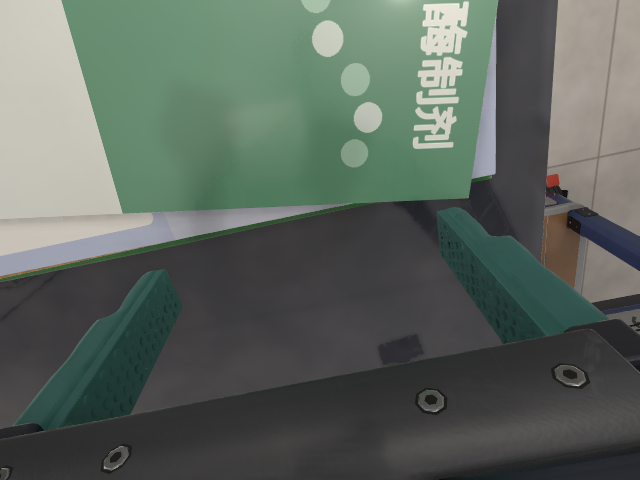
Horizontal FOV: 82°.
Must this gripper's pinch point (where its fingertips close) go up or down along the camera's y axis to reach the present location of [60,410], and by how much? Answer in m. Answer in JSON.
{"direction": "down", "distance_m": 0.033}

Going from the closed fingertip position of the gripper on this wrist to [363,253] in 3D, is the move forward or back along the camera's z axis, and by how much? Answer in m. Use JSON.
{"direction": "forward", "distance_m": 0.098}

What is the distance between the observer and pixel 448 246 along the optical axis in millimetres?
136

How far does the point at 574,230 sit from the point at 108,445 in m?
1.046

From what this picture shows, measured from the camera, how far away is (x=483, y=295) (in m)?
0.110

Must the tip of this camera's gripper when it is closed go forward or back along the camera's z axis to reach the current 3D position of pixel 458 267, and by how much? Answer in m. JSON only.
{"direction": "back", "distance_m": 0.023}

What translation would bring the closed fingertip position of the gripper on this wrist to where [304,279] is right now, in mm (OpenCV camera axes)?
(-4, 19, 105)

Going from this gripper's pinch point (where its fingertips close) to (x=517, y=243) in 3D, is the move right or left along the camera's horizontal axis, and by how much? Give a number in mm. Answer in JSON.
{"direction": "right", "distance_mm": 67}

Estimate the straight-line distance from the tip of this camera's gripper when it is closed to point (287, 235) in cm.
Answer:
9.2

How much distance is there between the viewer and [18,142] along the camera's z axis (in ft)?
0.502

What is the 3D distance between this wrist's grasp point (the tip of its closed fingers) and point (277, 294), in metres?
0.116

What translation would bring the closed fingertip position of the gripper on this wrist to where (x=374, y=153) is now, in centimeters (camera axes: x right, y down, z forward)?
(3.0, -4.6, 0.8)

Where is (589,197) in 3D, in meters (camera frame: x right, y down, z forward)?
(0.774, -0.122, 1.059)

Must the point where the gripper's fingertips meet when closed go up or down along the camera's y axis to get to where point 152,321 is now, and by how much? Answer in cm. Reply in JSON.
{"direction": "down", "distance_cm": 2.1}

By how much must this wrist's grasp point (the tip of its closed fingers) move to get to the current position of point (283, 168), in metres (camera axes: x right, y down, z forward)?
(-0.009, -0.040, 0.010)

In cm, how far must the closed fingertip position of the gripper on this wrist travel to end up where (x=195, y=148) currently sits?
6.7

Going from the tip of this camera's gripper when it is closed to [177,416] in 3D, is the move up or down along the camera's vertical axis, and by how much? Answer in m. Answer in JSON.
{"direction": "down", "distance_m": 0.022}

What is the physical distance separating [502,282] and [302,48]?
111 mm

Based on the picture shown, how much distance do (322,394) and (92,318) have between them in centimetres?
26.4

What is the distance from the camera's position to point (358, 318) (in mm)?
274
